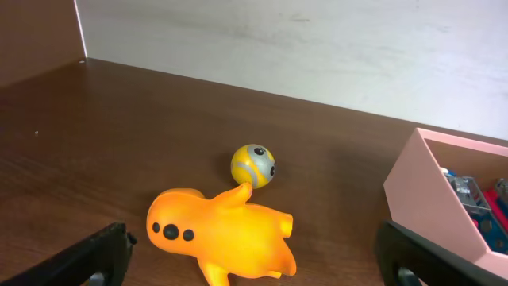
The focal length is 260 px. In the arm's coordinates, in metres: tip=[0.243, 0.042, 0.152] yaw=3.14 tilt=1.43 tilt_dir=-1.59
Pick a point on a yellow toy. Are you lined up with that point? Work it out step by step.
Yellow toy: pixel (228, 231)
Spot straight below the gripper: below the image
Offset right in the image ~ -0.008 m
Offset up in the image ~ 0.081 m
Image right, in the arm's axes = (cos(yaw), sin(yaw)) = (cos(3.14), sin(3.14)) = (-1.000, 0.002)
Image up, in the arm's axes = (-sin(yaw), cos(yaw)) = (-0.002, -1.000)
Move = offset right * image right + offset up * image up = -0.008 * (-1.000, 0.002) + 0.081 * (-0.002, -1.000) = (0.008, -0.081) m
Target = tip + move = (0.243, 0.042) + (0.008, -0.081) = (0.251, -0.039) m
Length of the move = sqrt(0.008**2 + (-0.081)**2) = 0.081 m
Lined up (within 0.02 m)? 0.081 >= 0.02, so no
